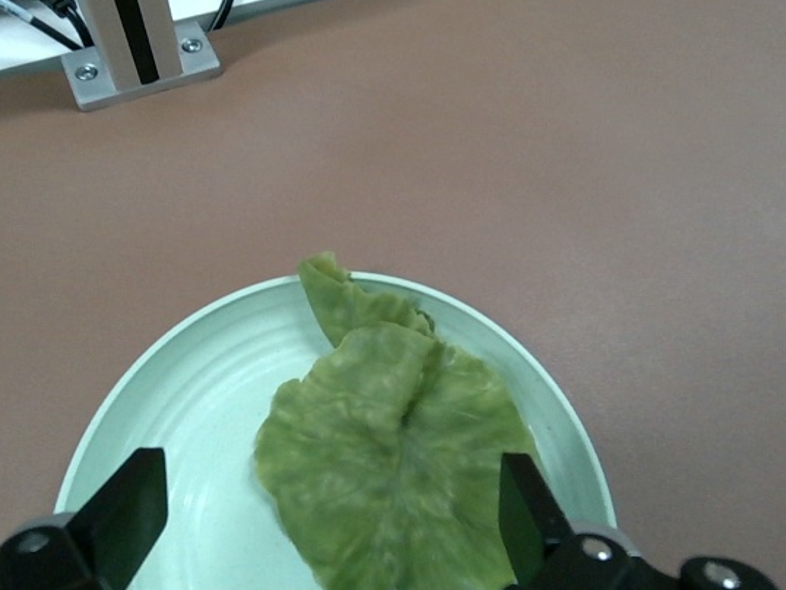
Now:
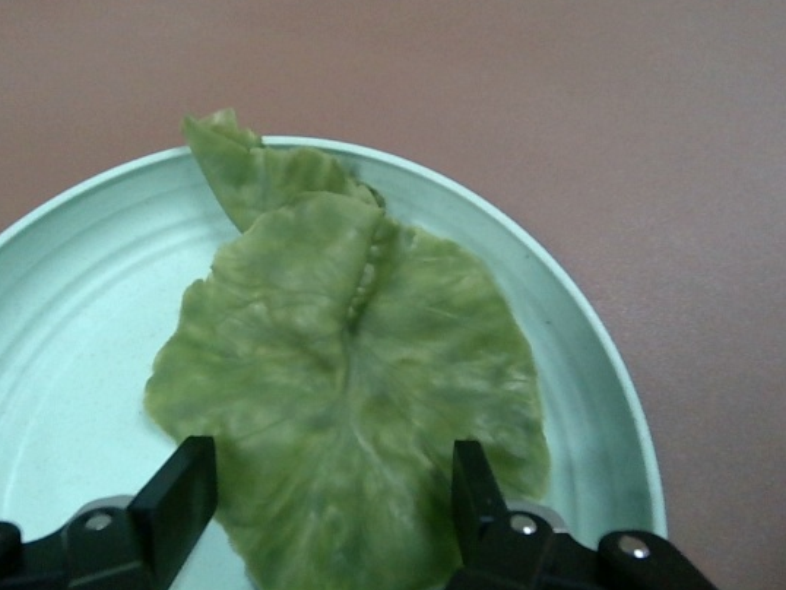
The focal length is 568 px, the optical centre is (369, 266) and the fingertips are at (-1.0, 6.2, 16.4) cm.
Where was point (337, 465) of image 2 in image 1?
[392, 523]
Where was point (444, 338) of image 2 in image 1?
[470, 432]
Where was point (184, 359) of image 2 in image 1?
[281, 438]
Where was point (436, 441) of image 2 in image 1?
[464, 508]
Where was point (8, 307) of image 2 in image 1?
[158, 388]
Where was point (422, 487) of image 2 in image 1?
[454, 540]
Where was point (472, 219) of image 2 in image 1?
[498, 346]
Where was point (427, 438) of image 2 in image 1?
[457, 506]
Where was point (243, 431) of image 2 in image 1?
[329, 496]
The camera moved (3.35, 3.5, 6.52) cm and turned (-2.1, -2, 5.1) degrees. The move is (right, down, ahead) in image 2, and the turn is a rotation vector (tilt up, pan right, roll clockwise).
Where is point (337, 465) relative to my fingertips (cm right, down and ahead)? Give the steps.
Same point in image 1: (392, 523)
Lens distortion: small
Corrected for the turn = (392, 523) rotated by (2.1, 2, -5.1) degrees = (433, 495)
Disparity in x = 433 - 337 = 96 px
Pixels from centre = 433 - 369 = 64 px
Depth = (focal length * move right - pixels from centre * move ahead) / disparity = (568 * 3.35 - 64 * 6.52) / 96 = (1902.8 - 417.28) / 96 = 1485.52 / 96 = 15.5 cm
Right of the camera = (x - centre x) * depth / focal length = (337 - 369) * 15.5 / 568 = -0.9 cm
Down from the camera = (y - centre y) * depth / focal length = (465 - 266) * 15.5 / 568 = 5.4 cm
Offset = (right, down, depth) - fingertips = (-0.9, 5.4, 15.5) - (-1.0, 6.2, 16.4) = (0.1, -0.8, -0.9) cm
Would the fingertips close on that exact spot? yes
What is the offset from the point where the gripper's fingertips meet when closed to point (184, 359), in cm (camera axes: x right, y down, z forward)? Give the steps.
Same point in image 1: (281, 438)
Lens distortion: small
Corrected for the turn = (281, 438) rotated by (2.1, 2, -5.1) degrees = (316, 421)
Disparity in x = 316 - 184 = 132 px
Pixels from centre = 316 - 369 = -53 px
Depth = (focal length * move right - pixels from centre * move ahead) / disparity = (568 * 3.35 - (-53) * 6.52) / 132 = (1902.8 - (-345.56)) / 132 = 2248.36 / 132 = 17.0 cm
Right of the camera = (x - centre x) * depth / focal length = (184 - 369) * 17.0 / 568 = -5.5 cm
Down from the camera = (y - centre y) * depth / focal length = (359 - 266) * 17.0 / 568 = 2.8 cm
Offset = (right, down, depth) - fingertips = (-5.5, 2.8, 17.0) - (-1.0, 6.2, 16.4) = (-4.5, -3.4, 0.6) cm
Would the fingertips close on that exact spot? no
